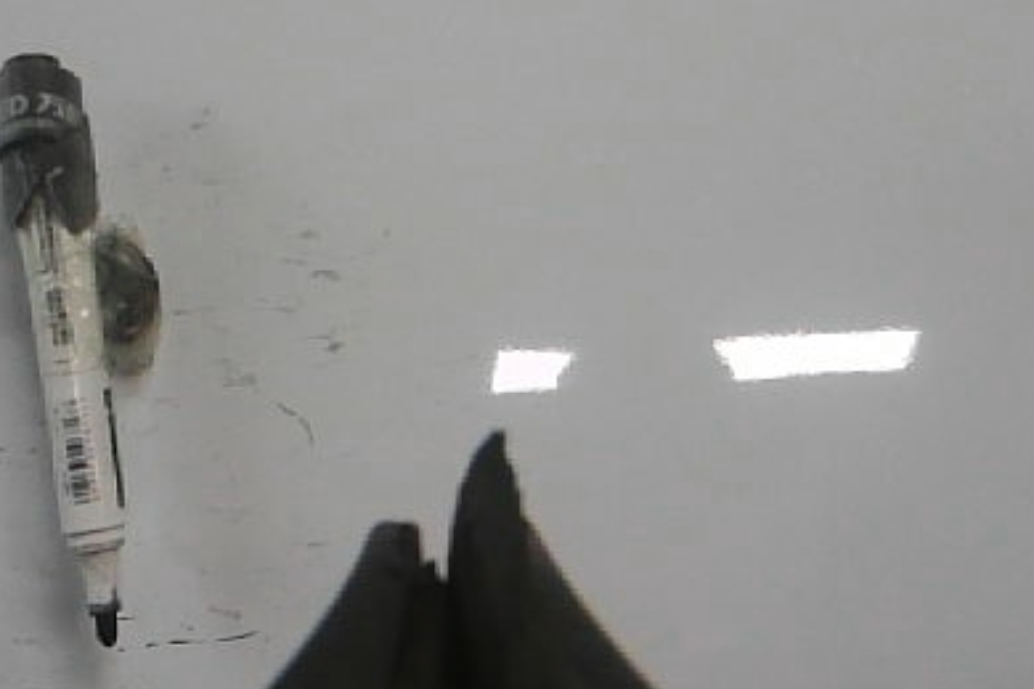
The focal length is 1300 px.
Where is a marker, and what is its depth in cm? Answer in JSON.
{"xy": [46, 157], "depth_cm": 30.0}
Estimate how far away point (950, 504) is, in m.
0.327
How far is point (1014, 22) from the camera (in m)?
0.342
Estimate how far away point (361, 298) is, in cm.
32.9
